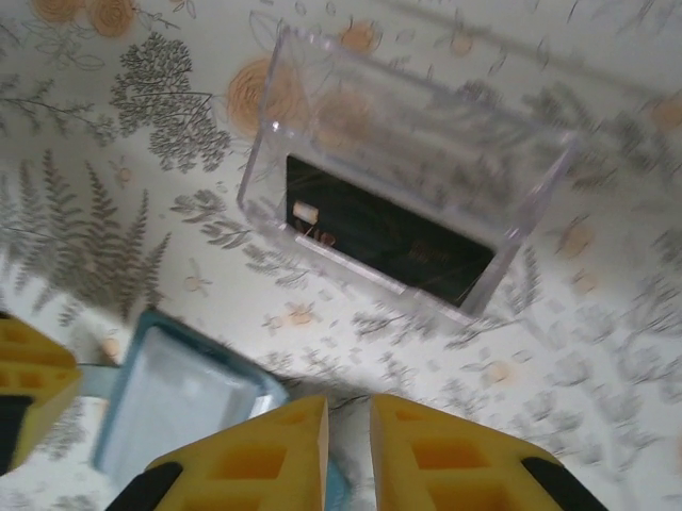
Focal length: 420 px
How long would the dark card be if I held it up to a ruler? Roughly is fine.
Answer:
about 8cm
